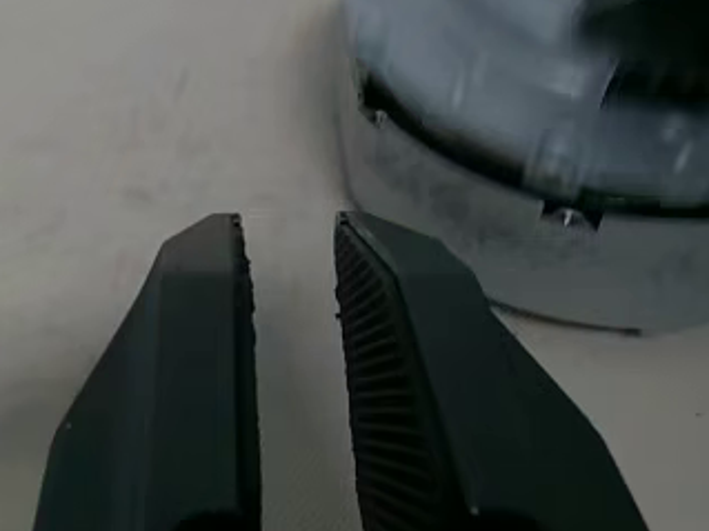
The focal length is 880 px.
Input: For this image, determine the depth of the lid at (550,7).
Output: 12.8 centimetres
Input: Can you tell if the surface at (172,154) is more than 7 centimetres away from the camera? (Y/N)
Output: Y
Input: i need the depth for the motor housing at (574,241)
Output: 12.8 centimetres
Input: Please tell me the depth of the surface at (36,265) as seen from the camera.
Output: 14.5 centimetres
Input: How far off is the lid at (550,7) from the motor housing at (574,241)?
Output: 3.3 centimetres
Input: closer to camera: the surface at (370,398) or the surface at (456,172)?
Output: the surface at (370,398)
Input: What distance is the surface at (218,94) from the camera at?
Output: 17.7 centimetres
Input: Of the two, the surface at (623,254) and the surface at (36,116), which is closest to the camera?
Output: the surface at (623,254)
